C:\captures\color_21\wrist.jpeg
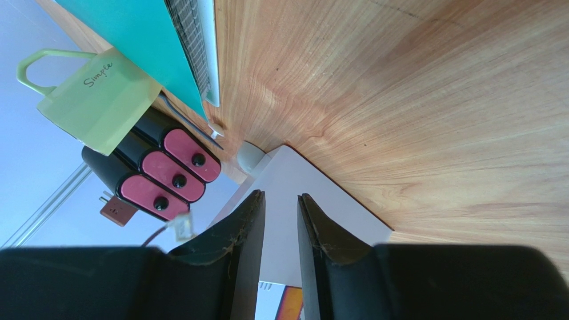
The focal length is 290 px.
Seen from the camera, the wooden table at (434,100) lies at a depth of 4.3 inches.
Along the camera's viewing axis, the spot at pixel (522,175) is 4.5 inches out.
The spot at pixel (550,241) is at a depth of 5.5 inches.
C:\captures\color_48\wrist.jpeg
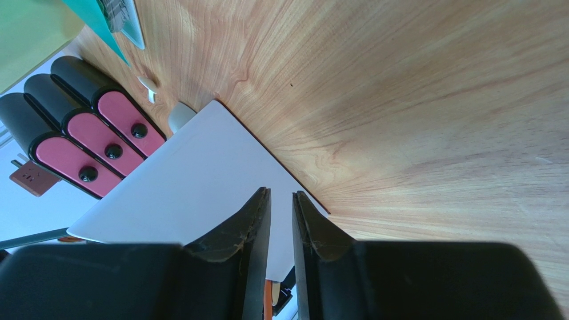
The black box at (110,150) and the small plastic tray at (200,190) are 16.3 inches apart.
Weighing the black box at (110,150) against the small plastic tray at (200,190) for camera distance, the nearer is the small plastic tray.
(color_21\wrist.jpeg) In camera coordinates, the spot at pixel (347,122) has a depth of 6.5 inches.
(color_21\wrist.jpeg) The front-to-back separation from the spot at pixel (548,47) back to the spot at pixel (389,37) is 1.1 inches.
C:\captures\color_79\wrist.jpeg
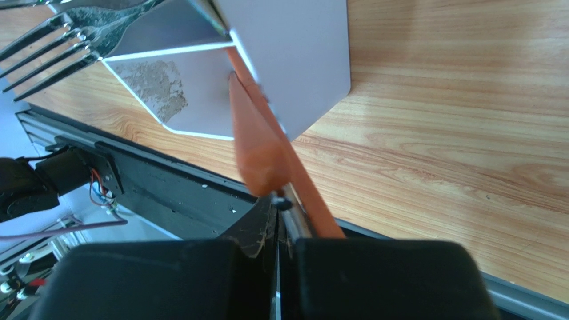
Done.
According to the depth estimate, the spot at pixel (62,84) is 16.5 inches from the camera.
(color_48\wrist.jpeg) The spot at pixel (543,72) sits 2.6 inches from the camera.
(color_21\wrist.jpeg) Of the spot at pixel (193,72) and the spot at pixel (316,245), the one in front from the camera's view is the spot at pixel (316,245).
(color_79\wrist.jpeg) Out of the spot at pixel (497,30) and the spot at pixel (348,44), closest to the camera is the spot at pixel (497,30).
